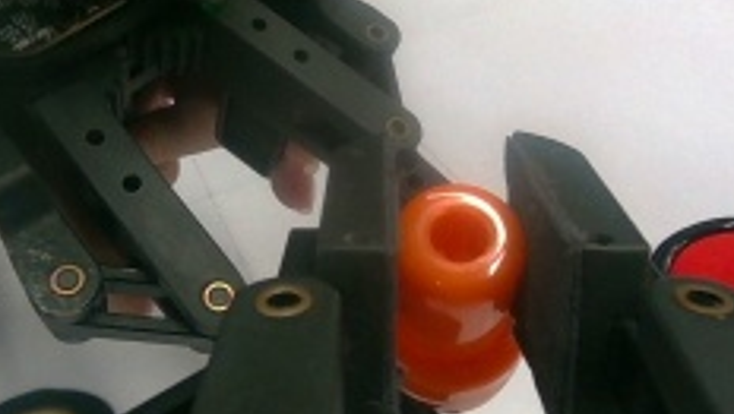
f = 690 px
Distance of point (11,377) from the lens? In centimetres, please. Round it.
24
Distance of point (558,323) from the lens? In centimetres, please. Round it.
8
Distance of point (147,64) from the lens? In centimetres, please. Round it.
13
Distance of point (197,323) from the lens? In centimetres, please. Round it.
11
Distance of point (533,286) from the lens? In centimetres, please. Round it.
8
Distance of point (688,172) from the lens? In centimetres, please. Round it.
27
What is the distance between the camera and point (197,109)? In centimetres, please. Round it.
16
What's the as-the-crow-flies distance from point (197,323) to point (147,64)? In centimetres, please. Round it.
5
